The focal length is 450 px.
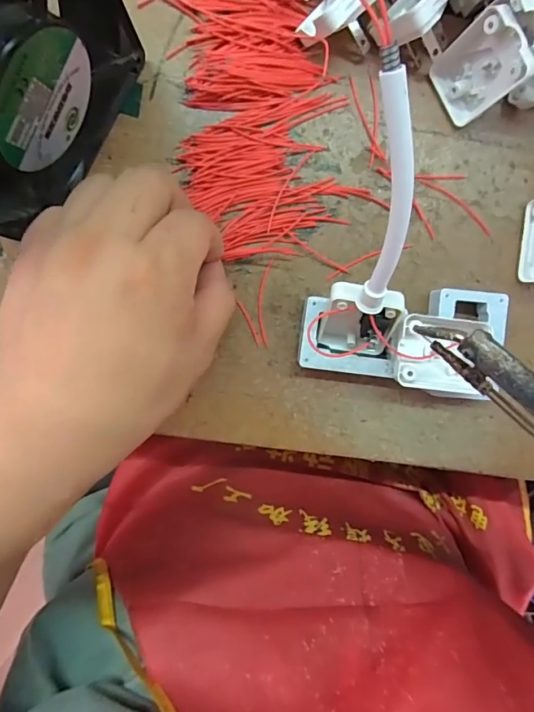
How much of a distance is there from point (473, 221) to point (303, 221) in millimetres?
101

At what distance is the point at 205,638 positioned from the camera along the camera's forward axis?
24.0cm

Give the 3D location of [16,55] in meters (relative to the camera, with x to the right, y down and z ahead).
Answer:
(-0.090, -0.109, 0.159)

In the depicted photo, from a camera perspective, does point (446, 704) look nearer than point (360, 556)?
Yes

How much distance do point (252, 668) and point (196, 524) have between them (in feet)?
0.307

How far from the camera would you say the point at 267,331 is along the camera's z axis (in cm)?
25.8

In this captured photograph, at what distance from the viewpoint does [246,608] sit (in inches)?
9.82

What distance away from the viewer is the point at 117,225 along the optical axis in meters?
0.172

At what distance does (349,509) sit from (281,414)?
105 mm

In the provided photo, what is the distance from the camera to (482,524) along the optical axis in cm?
36.1

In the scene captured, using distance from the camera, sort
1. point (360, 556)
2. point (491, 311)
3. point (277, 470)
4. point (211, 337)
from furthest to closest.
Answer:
point (277, 470) → point (360, 556) → point (491, 311) → point (211, 337)

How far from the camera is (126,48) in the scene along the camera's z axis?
0.722 feet

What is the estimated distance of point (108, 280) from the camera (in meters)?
0.163

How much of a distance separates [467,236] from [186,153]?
0.554ft

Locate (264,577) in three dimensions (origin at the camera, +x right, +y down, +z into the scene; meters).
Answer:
(-0.001, 0.124, 0.260)

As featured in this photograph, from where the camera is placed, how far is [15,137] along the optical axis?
18.0cm

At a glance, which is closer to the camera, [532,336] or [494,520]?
[532,336]

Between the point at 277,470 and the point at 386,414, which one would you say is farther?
the point at 277,470

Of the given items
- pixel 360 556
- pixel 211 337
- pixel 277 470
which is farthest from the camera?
pixel 277 470

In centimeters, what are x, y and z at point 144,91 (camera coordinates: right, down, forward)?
(-6.8, -14.8, 24.2)

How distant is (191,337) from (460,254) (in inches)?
6.63

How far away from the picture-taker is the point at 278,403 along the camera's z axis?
0.864 ft

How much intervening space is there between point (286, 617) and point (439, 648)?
0.255ft
